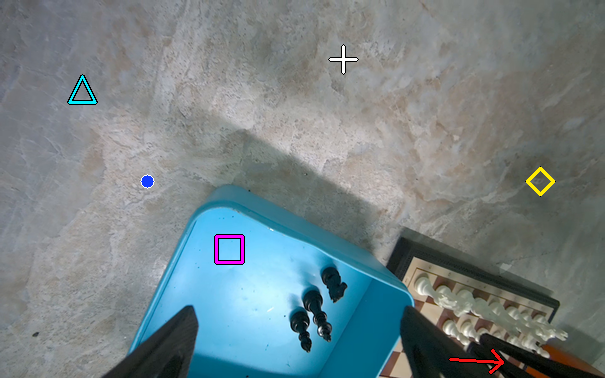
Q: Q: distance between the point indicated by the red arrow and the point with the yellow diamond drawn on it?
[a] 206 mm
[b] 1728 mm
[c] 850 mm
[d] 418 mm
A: [a] 206 mm
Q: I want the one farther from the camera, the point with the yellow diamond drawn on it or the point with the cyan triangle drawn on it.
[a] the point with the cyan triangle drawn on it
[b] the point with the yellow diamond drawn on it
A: [b] the point with the yellow diamond drawn on it
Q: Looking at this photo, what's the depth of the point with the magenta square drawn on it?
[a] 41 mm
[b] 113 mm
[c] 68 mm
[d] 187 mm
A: [d] 187 mm
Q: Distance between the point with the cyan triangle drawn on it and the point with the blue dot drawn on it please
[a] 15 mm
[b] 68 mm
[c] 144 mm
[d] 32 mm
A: [b] 68 mm
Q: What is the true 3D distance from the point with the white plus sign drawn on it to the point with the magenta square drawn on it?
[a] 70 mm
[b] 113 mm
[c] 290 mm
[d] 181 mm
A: [d] 181 mm
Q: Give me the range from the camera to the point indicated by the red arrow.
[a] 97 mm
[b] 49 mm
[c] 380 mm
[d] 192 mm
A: [d] 192 mm
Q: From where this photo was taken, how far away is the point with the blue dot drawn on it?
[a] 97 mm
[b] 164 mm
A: [b] 164 mm
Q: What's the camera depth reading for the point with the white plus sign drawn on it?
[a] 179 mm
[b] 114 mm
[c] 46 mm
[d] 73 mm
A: [a] 179 mm
